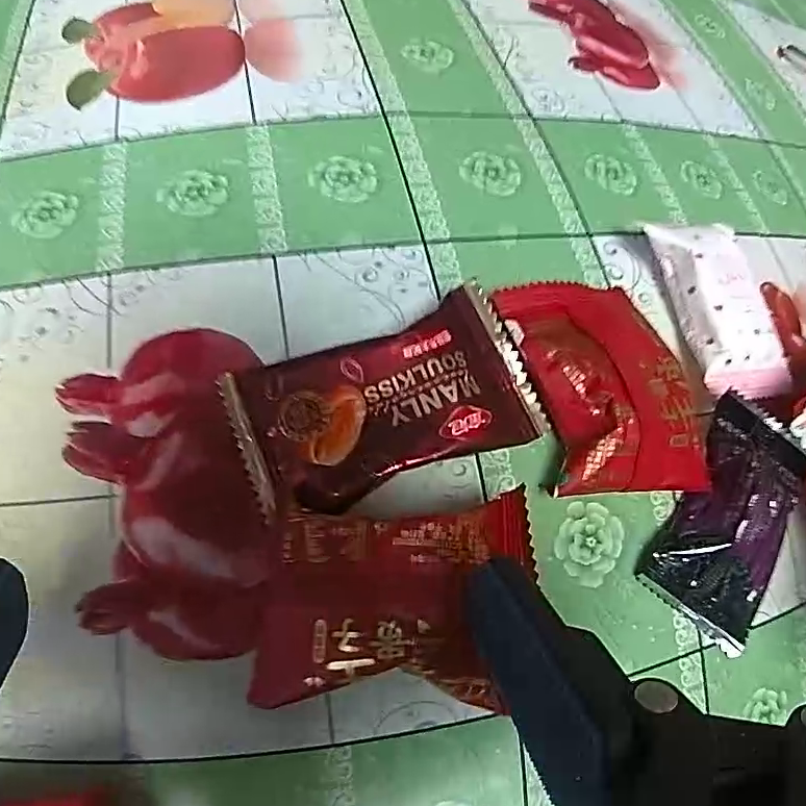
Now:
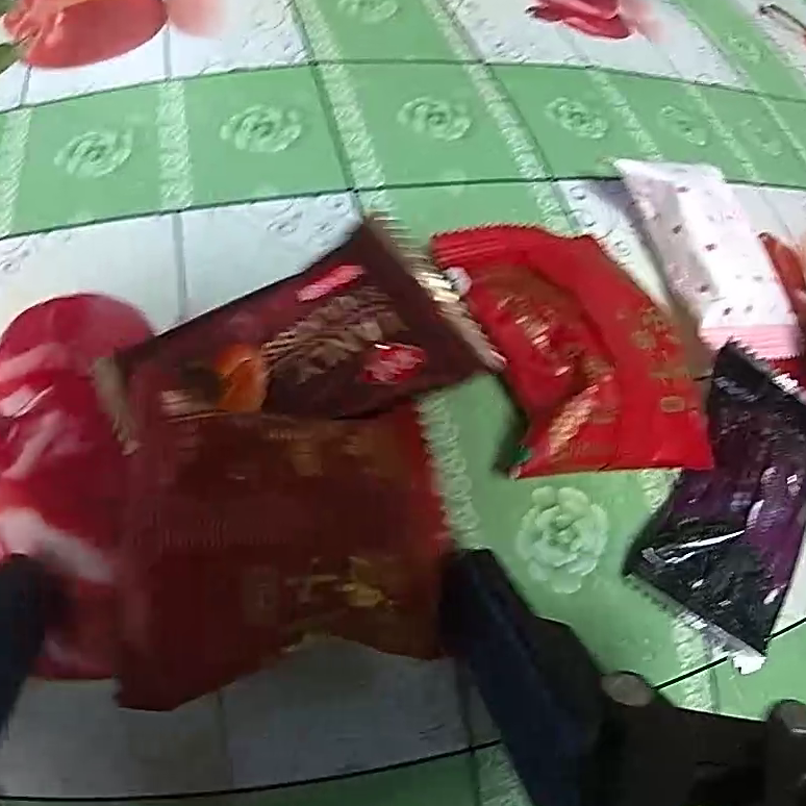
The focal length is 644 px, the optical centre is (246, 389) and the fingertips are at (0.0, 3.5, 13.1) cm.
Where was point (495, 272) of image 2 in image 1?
[542, 325]
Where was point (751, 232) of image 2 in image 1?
[755, 287]
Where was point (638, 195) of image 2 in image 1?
[661, 255]
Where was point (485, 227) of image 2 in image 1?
[536, 283]
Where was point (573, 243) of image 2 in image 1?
[605, 295]
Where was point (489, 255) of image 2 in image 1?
[538, 310]
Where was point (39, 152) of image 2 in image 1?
[140, 188]
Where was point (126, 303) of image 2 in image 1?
[237, 338]
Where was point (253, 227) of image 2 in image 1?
[341, 273]
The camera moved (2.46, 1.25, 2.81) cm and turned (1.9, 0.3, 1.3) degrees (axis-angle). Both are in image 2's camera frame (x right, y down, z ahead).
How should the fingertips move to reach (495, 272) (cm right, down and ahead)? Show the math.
In image 1: (542, 325)
Lens distortion: large, but it has little effect on this depth
Without the rotation = (542, 325) rotated by (-1.9, -0.3, -1.3) degrees = (536, 340)
Disparity in y = 340 - 272 = 68 px
Pixels from centre = 340 - 389 = -49 px
Depth = (focal length * move down - pixels from centre * move ahead) / disparity = (644 * 1.25 - (-49) * 2.81) / 68 = (805 - (-137.69)) / 68 = 942.69 / 68 = 13.9 cm
Right of the camera: about 5.7 cm
Down from the camera: about -2.7 cm
From the fingertips = (right, down, depth) - fingertips = (5.7, -2.7, 13.9) - (0.0, 3.5, 13.1) = (5.7, -6.2, 0.8) cm
Between the fingers? no
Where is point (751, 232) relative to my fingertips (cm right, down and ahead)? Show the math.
In image 1: (755, 287)
Lens distortion: too large to triangulate
Depth: about 14.1 cm
Right of the camera: about 14.8 cm
Down from the camera: about -4.6 cm
From the fingertips = (right, down, depth) - fingertips = (14.8, -4.6, 14.1) - (0.0, 3.5, 13.1) = (14.8, -8.1, 1.0) cm
Between the fingers? no
